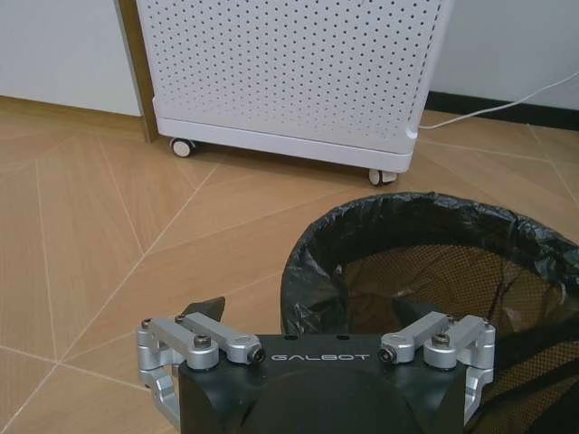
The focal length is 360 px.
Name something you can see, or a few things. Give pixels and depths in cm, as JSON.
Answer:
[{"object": "bin", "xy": [434, 272], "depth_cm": 35.1}]

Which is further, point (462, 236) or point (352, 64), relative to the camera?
point (352, 64)

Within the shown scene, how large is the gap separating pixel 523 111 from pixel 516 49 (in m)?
0.19

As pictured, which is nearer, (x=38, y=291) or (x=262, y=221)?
(x=38, y=291)

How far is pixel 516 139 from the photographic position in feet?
3.34

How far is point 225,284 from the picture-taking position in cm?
56.7

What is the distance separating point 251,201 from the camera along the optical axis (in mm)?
736

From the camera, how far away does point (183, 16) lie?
2.111ft

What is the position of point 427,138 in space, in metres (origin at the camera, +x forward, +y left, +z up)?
(0.993, -0.382, 0.235)

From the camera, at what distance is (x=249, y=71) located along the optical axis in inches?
26.72

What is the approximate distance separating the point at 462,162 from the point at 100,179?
86.2 cm

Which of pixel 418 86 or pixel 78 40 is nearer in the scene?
pixel 418 86

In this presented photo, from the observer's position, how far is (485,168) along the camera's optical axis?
0.89 metres

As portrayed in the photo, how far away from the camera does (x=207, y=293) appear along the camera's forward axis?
1.806ft

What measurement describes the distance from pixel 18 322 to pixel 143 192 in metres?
0.33

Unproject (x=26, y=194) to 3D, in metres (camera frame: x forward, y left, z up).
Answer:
(0.721, 0.536, 0.057)

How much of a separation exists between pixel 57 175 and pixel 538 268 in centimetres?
87.5

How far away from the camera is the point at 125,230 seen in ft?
2.14
